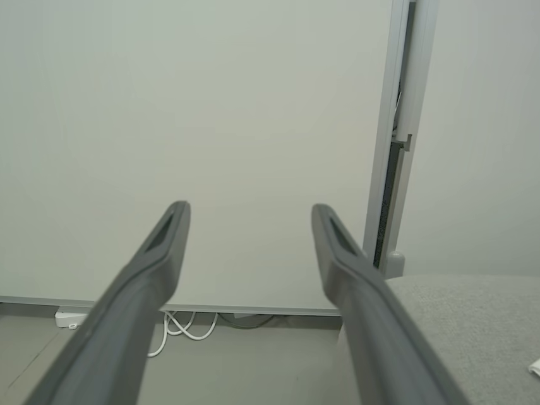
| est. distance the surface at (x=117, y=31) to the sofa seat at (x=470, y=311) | 705 mm |
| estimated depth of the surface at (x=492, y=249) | 715 mm |
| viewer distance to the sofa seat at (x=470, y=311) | 356 mm |
